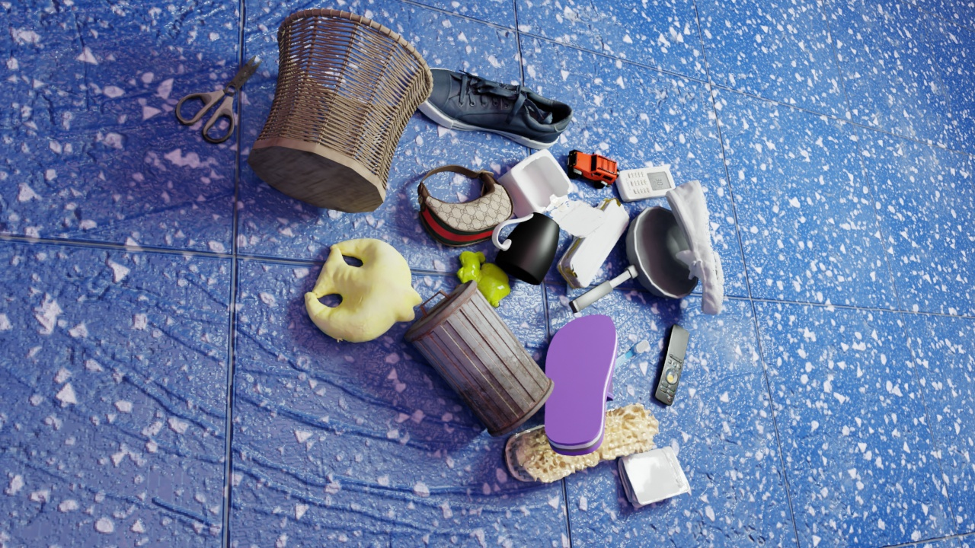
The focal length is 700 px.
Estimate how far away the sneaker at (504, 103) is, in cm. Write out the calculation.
Edges: (430, 93), (566, 127)
Real size across the line of sight ≈ 23.6 cm
Apparent size = √((566 − 430)² + (127 − 93)²) = 140 px
Depth = focal length × real size ÷ apparent size = 700 × 23.6 ÷ 140 = 118.0 cm
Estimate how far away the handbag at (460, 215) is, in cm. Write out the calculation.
Edges: (419, 204), (512, 204)
Real size across the line of sight ≈ 15.1 cm
Apparent size = 512 − 419 = 93 px
Depth = focal length × real size ÷ apparent size = 700 × 15.1 ÷ 93 = 113.7 cm
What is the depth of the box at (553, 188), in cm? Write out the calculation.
Edges: (518, 162), (585, 237)
Real size across the line of sight ≈ 17.2 cm
Apparent size = √((585 − 518)² + (237 − 162)²) = 101 px
Depth = focal length × real size ÷ apparent size = 700 × 17.2 ÷ 101 = 119.2 cm
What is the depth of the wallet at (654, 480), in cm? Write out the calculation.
Edges: (622, 484), (680, 466)
Real size across the line of sight ≈ 10.2 cm
Apparent size = √((680 − 622)² + (484 − 466)²) = 61 px
Depth = focal length × real size ÷ apparent size = 700 × 10.2 ÷ 61 = 117.0 cm
